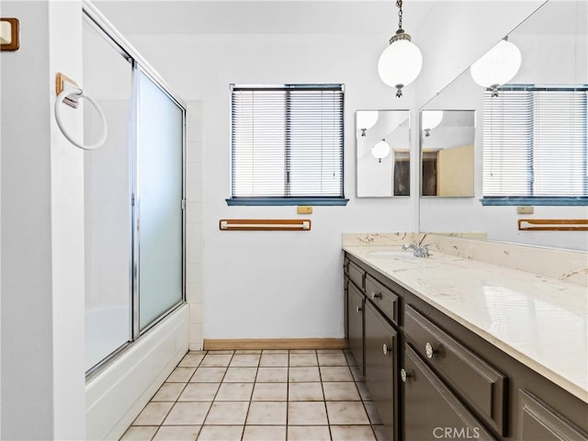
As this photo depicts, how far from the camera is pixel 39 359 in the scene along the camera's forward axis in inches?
34.2

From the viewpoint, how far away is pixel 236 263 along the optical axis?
8.38 feet

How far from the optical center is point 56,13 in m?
0.88

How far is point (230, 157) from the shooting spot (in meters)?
2.53

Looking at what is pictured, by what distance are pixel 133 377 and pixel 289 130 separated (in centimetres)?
200

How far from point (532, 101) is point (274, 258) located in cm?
190

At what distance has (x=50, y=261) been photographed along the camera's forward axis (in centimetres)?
86

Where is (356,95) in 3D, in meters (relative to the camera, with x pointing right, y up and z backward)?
(0.51, 1.03, -2.54)

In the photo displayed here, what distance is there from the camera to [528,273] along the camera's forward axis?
1.31m

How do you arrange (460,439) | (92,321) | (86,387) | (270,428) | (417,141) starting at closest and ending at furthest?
1. (460,439)
2. (86,387)
3. (270,428)
4. (92,321)
5. (417,141)

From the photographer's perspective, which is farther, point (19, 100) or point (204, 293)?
point (204, 293)

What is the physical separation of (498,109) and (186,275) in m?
2.34

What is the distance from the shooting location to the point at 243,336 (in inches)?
100

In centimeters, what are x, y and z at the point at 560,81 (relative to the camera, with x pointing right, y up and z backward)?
(99, 51, -114)

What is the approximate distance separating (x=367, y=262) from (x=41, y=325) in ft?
4.47

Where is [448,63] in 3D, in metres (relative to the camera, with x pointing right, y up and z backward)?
(1.02, 1.03, -2.04)

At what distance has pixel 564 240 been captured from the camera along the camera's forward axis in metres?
1.16

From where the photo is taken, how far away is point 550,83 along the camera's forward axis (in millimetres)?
1185

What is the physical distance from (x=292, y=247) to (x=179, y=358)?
120 cm

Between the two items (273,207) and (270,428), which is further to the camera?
(273,207)

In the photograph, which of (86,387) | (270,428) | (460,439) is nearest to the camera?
(460,439)

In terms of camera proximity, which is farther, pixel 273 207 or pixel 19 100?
pixel 273 207

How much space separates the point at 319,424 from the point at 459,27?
245 centimetres
